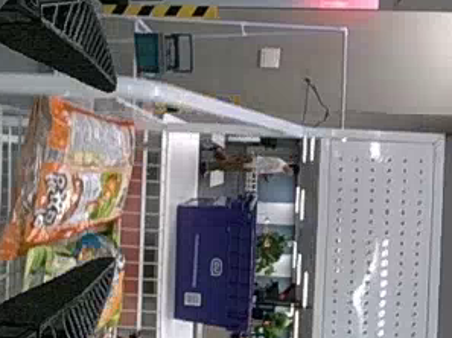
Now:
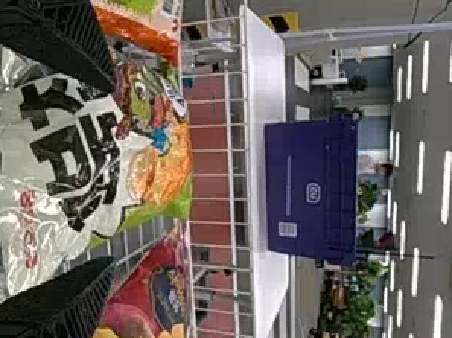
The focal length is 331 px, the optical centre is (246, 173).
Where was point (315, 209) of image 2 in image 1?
[217, 281]
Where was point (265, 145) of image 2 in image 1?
[177, 223]
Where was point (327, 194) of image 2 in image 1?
[228, 268]
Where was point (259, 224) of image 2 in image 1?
[167, 294]
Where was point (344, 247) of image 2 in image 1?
[239, 315]
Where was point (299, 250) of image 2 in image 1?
[202, 318]
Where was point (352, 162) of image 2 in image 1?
[248, 242]
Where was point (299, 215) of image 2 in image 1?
[203, 286]
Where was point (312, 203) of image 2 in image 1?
[215, 276]
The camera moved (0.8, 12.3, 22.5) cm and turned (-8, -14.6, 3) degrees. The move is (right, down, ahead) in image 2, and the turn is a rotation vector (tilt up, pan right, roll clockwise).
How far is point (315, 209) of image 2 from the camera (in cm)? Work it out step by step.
Match in image 1: (217, 281)
Lens distortion: small
Corrected for the turn = (217, 281) rotated by (8, 14.6, -3) degrees = (306, 232)
Disparity in y = 232 - 209 = 23 px
Pixels from centre = 232 - 173 = 59 px
Depth = (focal length * move down - pixels from centre * move ahead) / disparity = (331 * 12.3 - 59 * 22.5) / 23 = (4071.3 - 1327.5) / 23 = 2743.8 / 23 = 119.3 cm
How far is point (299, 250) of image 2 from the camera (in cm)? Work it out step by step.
Match in image 1: (202, 318)
Lens distortion: small
Corrected for the turn = (202, 318) rotated by (8, 14.6, -3) degrees = (293, 266)
Disparity in y = 266 - 250 = 16 px
Pixels from centre = 266 - 173 = 93 px
Depth = (focal length * move down - pixels from centre * move ahead) / disparity = (331 * 12.3 - 93 * 22.5) / 16 = (4071.3 - 2092.5) / 16 = 1978.8 / 16 = 123.7 cm
